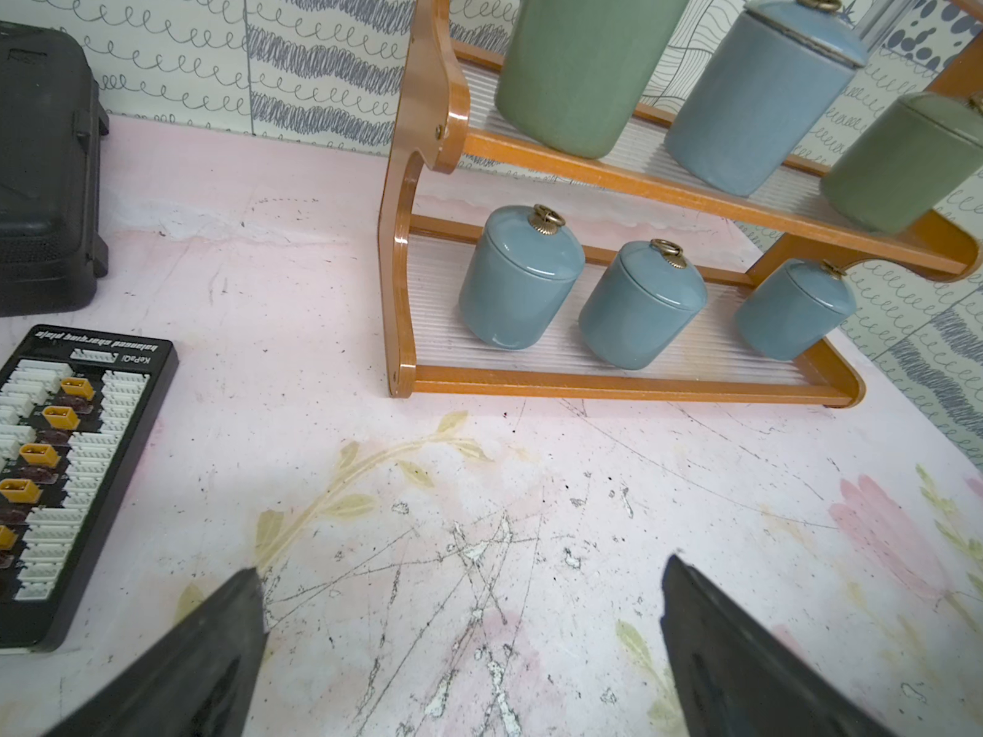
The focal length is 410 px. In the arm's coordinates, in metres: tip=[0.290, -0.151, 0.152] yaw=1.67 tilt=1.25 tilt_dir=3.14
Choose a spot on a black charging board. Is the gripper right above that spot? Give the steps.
Black charging board: at (29, 486)
Where the gripper would land: (378, 688)
Error right in the image ≈ -0.163 m
Error up in the image ≈ 0.057 m
Image right, in the arm's axes = (cos(yaw), sin(yaw)) = (cos(1.67), sin(1.67)) = (-0.099, 0.995)
Image up, in the arm's axes = (-sin(yaw), cos(yaw)) = (-0.995, -0.099)
Move = error right × image right + error up × image up = -0.163 × (-0.099, 0.995) + 0.057 × (-0.995, -0.099) = (-0.041, -0.168) m
Target = tip + move = (0.290, -0.151) + (-0.041, -0.168) = (0.249, -0.319) m
Distance to move = √((-0.041)² + (-0.168)²) = 0.173 m
Lined up (within 0.02 m)? 0.173 ≥ 0.02, so no
